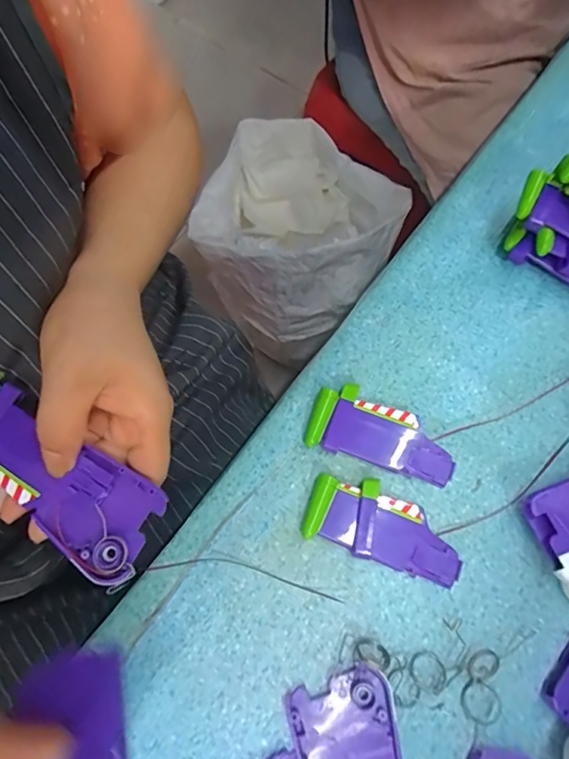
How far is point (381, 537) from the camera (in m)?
0.266
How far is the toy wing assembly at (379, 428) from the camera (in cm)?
29.1
